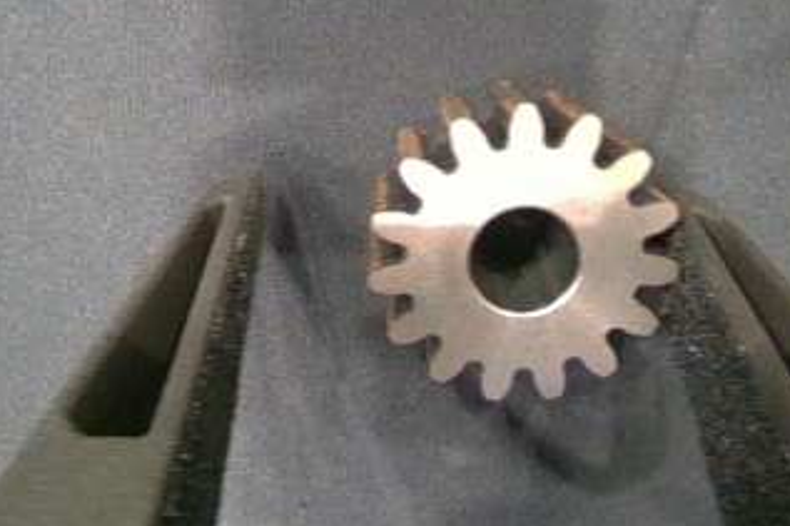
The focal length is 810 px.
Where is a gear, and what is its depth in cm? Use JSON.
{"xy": [549, 260], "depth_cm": 12.4}
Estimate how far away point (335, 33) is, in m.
0.13
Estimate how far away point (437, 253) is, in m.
0.11
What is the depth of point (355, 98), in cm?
12.8
